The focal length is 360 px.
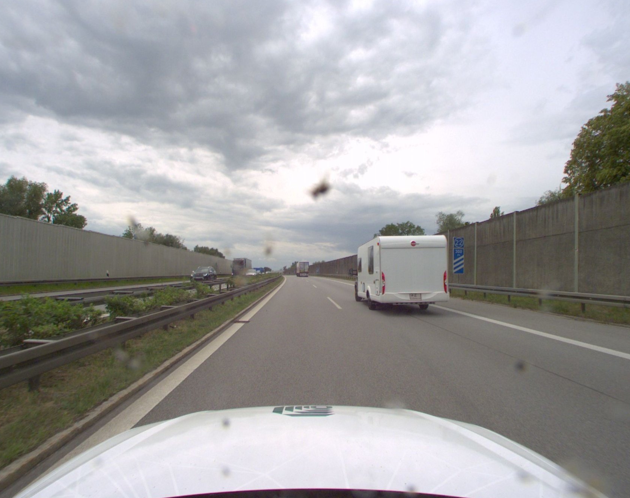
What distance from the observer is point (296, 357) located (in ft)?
20.4

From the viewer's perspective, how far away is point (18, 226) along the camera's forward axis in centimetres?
2176

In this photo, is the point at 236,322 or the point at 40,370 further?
the point at 236,322

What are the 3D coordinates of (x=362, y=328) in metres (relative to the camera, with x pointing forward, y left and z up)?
(9.31, -1.19, -2.02)

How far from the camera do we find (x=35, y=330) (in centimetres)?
461

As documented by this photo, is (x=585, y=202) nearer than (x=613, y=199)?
No

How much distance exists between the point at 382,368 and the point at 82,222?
219ft

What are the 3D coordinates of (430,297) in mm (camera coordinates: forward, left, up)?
(11034, -3408, -1452)

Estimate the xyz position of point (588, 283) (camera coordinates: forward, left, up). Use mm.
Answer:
(13775, -9937, -1260)

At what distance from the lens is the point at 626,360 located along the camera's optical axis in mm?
5969

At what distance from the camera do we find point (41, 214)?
204 ft

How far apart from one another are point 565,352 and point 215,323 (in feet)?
24.7

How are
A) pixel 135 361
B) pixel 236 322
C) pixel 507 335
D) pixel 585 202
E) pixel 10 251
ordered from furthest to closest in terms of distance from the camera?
1. pixel 10 251
2. pixel 585 202
3. pixel 236 322
4. pixel 507 335
5. pixel 135 361

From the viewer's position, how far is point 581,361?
5.92 metres

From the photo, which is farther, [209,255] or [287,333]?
[209,255]

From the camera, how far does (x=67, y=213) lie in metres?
63.8

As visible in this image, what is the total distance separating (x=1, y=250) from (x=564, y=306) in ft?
91.6

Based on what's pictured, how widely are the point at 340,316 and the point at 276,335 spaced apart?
3.93 m

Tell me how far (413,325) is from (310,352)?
428 centimetres

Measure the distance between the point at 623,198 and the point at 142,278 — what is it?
35.8 metres

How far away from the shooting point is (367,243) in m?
14.2

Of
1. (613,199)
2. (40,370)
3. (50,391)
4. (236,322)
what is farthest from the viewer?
(613,199)

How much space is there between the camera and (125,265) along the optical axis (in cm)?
3570
